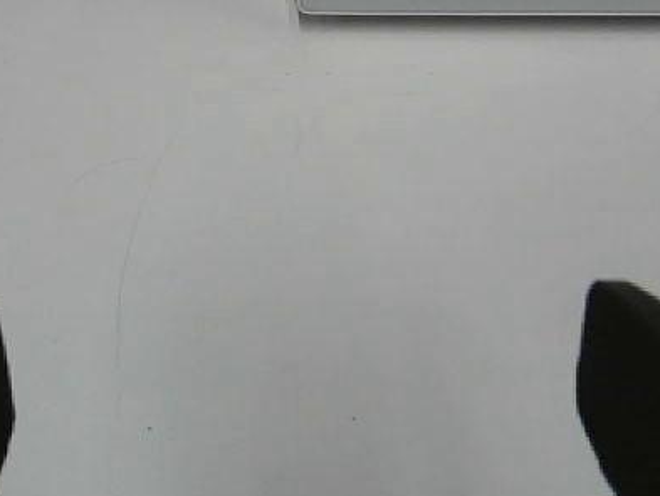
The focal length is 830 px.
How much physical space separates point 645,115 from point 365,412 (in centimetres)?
25.8

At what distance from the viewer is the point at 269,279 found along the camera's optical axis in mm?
412

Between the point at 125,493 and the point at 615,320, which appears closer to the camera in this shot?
the point at 615,320

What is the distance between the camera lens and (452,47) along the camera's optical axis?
0.520 metres

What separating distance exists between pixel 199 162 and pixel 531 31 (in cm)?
23.8

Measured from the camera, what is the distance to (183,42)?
0.509m

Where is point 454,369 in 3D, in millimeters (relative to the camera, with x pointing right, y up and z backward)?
(57, -55, -392)

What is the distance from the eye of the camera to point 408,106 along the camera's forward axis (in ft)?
1.594

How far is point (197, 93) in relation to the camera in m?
0.483

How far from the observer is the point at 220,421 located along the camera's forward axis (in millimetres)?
369

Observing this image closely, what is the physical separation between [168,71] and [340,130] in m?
0.113

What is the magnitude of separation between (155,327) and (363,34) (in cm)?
24.0

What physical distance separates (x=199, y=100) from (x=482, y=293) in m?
0.198

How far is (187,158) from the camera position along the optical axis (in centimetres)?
45.4

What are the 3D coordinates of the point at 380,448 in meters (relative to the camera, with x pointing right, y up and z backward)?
(0.021, -0.085, -0.368)

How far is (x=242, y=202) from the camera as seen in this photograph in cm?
43.9

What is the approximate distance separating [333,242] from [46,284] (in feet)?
0.470

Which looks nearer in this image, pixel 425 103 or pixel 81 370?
pixel 81 370

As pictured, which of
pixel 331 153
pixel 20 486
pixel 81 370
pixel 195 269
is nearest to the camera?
pixel 20 486

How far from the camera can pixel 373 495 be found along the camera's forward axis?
0.357 meters

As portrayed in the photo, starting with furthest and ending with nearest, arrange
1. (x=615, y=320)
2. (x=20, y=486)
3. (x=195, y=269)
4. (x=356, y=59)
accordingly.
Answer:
(x=356, y=59) > (x=195, y=269) > (x=20, y=486) > (x=615, y=320)

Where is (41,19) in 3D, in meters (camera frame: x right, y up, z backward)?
(-0.184, 0.145, -0.513)

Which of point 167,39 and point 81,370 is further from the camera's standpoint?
point 167,39
